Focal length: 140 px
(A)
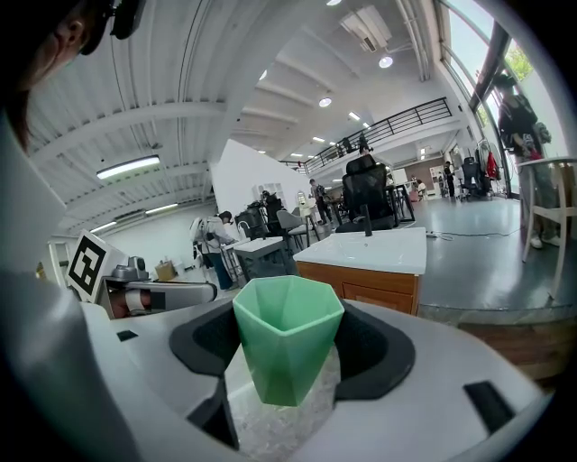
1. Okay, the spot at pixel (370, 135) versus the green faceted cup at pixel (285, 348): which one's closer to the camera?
The green faceted cup at pixel (285, 348)
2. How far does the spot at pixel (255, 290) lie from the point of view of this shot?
0.10 m
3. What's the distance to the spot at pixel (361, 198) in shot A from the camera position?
1.37 m
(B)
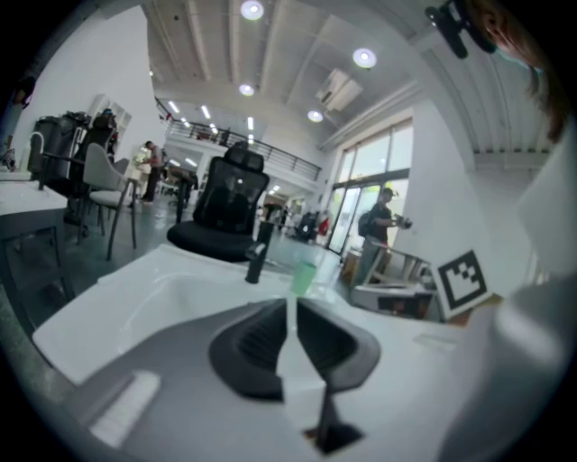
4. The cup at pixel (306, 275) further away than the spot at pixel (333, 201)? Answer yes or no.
No
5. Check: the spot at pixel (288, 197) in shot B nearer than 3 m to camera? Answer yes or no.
No
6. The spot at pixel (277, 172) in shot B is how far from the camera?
5.47 m
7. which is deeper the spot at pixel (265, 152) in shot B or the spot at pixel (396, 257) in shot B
The spot at pixel (265, 152) in shot B
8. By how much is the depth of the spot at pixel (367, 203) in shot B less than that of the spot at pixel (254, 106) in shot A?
0.96 m
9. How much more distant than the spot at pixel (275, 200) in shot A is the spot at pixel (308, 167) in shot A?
4.88 m
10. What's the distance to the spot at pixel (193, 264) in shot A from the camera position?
4.92 m
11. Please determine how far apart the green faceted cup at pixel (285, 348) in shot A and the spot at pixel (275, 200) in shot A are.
2.47 m
